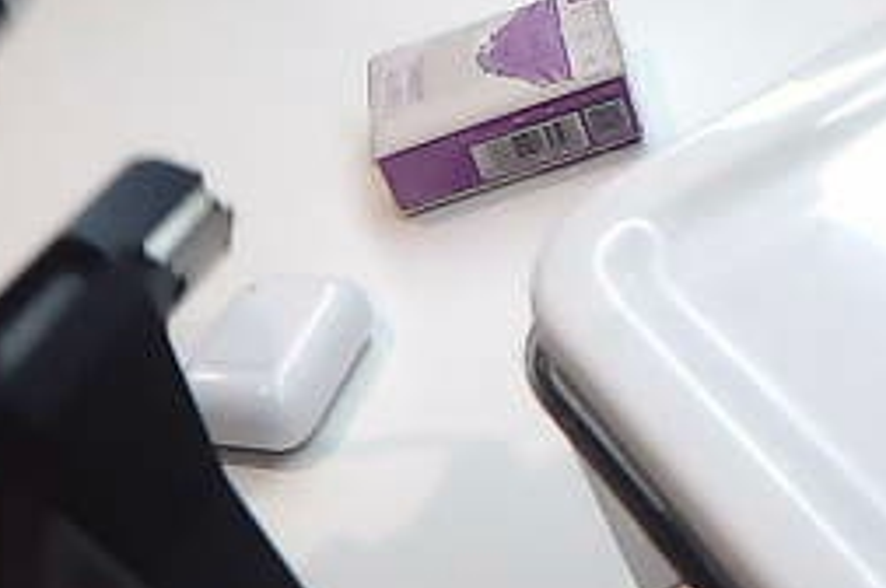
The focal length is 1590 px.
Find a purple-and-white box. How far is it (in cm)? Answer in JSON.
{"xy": [506, 99], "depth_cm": 44.6}
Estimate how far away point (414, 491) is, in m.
0.388
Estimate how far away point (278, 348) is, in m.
0.414
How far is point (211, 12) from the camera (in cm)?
62.3
